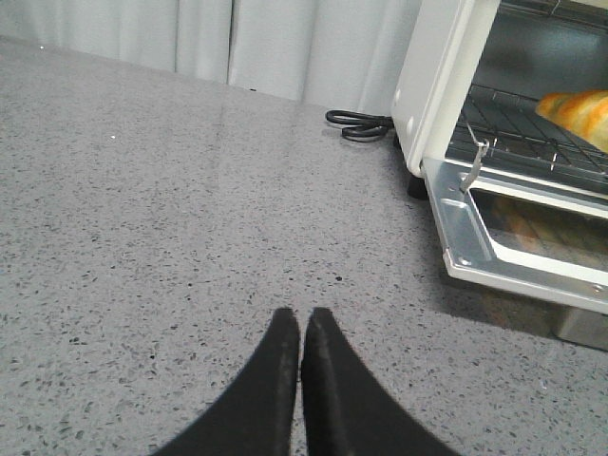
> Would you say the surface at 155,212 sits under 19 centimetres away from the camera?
no
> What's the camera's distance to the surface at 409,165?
about 39 centimetres
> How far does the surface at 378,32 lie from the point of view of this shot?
about 61 centimetres
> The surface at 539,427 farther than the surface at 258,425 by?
about 14 centimetres
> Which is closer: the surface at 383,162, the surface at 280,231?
the surface at 280,231
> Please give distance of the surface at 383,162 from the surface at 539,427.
about 31 centimetres
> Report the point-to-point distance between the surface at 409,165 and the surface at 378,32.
about 29 centimetres
